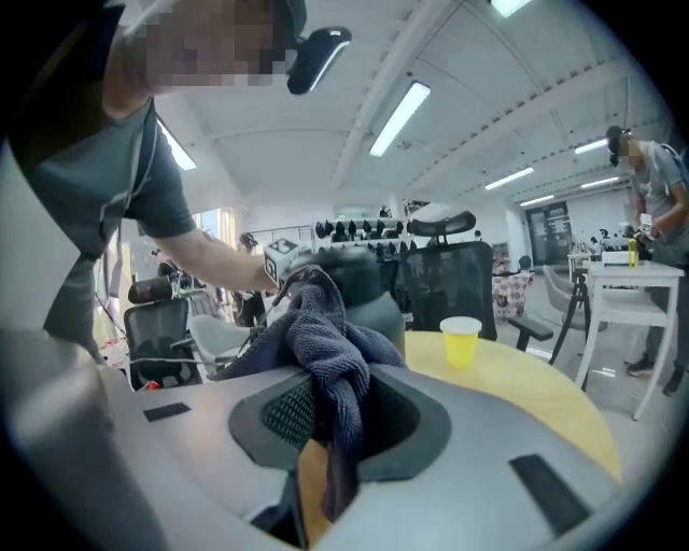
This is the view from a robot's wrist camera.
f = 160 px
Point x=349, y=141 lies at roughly 2.17 m from the camera.
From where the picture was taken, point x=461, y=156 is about 2.64 m away.
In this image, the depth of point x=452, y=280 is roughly 0.80 m.
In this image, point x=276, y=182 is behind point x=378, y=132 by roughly 0.85 m.
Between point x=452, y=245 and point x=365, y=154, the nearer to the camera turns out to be point x=452, y=245.
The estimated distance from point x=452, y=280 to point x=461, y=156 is 3.91 m.
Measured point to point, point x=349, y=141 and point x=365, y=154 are 0.50 m apart.
